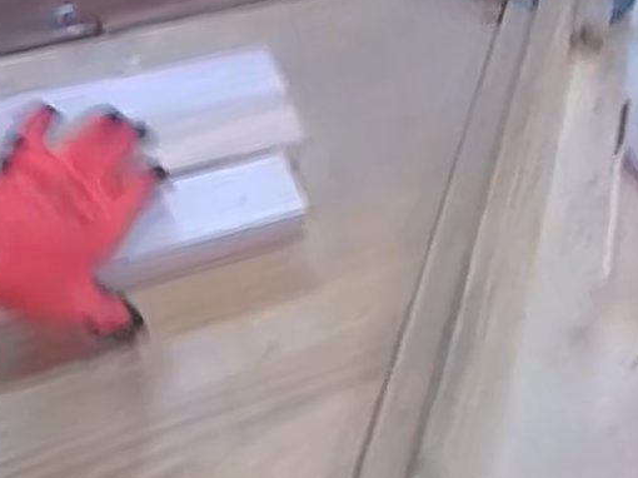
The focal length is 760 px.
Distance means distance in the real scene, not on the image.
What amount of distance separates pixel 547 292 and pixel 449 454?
0.159m

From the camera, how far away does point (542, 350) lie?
0.545m

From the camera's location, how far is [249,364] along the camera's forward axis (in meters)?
0.547

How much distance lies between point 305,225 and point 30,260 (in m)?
0.221

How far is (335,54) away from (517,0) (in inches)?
8.89

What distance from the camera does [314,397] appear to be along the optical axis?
535 millimetres

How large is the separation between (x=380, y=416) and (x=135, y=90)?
33.4 cm

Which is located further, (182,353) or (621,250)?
(621,250)

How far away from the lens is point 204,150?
1.986 ft

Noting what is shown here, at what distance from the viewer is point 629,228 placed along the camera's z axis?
64.7 cm

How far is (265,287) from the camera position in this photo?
580 mm

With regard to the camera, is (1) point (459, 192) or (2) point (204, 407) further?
(1) point (459, 192)

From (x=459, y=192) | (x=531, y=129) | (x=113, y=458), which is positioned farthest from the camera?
(x=531, y=129)

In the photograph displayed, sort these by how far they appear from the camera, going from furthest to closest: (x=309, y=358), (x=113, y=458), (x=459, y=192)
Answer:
(x=459, y=192) > (x=309, y=358) > (x=113, y=458)

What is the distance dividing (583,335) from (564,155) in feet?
0.589

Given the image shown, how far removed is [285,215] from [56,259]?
0.581 feet

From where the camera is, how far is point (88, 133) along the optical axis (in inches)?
20.73

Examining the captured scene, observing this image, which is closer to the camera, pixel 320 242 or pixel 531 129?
pixel 320 242

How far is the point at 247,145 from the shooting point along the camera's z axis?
2.013 ft

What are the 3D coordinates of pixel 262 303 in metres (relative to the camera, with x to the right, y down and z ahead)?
(-0.043, 0.048, 0.574)

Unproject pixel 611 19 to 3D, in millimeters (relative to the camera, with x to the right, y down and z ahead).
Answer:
(308, -232, 784)

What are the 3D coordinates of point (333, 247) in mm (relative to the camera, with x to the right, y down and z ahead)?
(11, 6, 597)

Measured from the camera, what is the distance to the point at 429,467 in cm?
47.2
